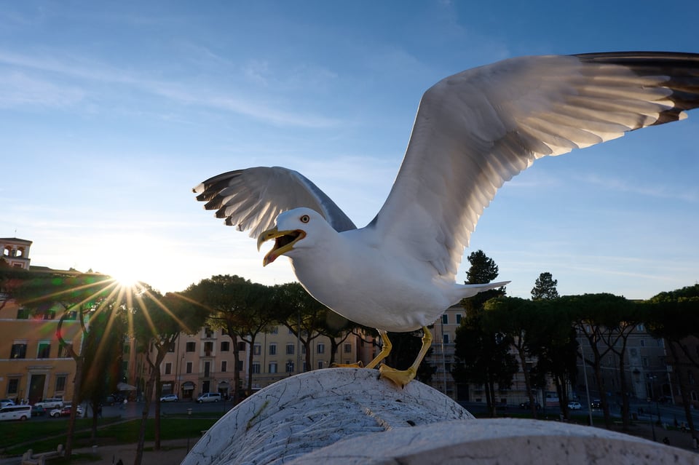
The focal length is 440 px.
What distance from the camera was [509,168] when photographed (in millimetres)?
4570

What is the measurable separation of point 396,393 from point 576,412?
45.5m

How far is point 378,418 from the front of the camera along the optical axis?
218cm

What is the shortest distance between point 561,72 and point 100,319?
86.6 ft

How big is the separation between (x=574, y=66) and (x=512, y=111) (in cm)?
63

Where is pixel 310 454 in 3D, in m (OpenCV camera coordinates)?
(-0.11, 0.61, 1.22)

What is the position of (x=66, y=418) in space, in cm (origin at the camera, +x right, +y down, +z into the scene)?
(-2034, 1335, 3192)

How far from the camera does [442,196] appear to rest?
180 inches

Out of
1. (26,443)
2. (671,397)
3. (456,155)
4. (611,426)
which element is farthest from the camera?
(671,397)

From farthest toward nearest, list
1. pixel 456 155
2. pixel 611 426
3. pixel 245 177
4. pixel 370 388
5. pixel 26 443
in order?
pixel 611 426
pixel 26 443
pixel 245 177
pixel 456 155
pixel 370 388

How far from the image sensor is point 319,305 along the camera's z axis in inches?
1283

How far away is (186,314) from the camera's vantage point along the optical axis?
74.3ft

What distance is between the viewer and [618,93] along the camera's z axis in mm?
3928

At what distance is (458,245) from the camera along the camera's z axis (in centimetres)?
495

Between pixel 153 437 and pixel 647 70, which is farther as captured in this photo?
pixel 153 437

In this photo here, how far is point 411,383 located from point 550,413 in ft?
139

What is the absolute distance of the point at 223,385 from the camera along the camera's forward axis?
170 ft

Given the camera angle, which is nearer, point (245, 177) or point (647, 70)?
point (647, 70)

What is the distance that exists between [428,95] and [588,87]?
56.6 inches

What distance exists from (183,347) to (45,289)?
3282cm

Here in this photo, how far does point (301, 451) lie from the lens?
1.78 m

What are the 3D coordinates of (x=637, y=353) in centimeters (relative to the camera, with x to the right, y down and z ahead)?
(3596, 1509, 5544)
